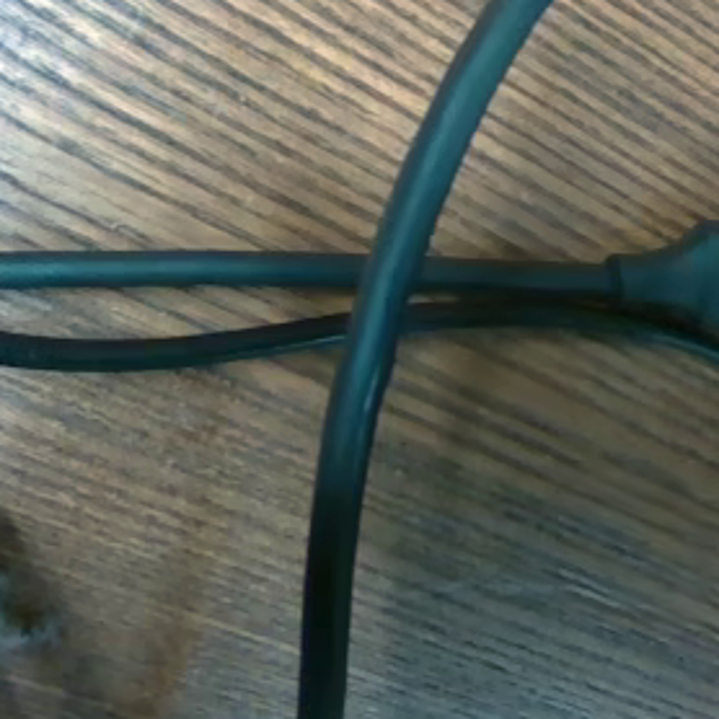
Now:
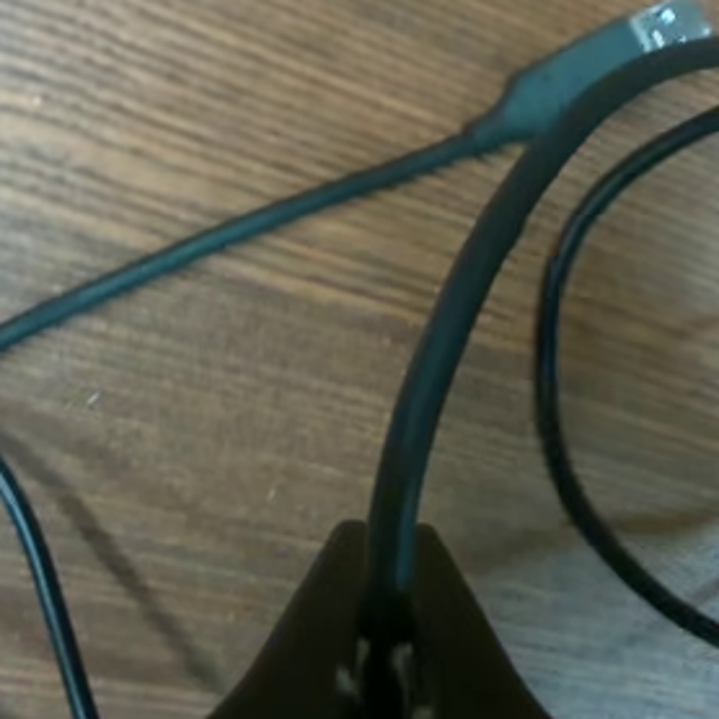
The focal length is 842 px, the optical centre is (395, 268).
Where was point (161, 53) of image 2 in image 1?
[132, 3]
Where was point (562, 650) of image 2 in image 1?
out of view
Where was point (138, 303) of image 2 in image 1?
[38, 374]
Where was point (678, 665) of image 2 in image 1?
out of view
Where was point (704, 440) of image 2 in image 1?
out of view
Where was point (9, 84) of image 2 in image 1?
out of view
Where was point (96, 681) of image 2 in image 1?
out of view
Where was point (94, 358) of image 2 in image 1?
out of view
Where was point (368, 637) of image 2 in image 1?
on the gripper
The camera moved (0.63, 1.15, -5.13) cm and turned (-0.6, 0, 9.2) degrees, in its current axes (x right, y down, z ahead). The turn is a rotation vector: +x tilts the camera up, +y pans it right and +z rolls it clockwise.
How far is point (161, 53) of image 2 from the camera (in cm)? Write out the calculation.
Same point in image 1: (132, 3)
Lens distortion: small
Without the rotation = (132, 3) rotated by (0.6, 0, -9.2) degrees = (91, 39)
Shift in x = 91 - 161 = -70 px
Pixels from centre = 91 - 395 = -304 px
Depth = (focal length * move right - pixels from centre * move ahead) / shift = (842 * 0.63 - (-304) * (-5.13)) / (-70) = (530.46 - 1559.52) / (-70) = -1029.06 / (-70) = 14.7 cm
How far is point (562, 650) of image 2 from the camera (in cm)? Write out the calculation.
Same point in image 1: out of view, so can't triangulate
Depth by eye ≈ 18.1 cm
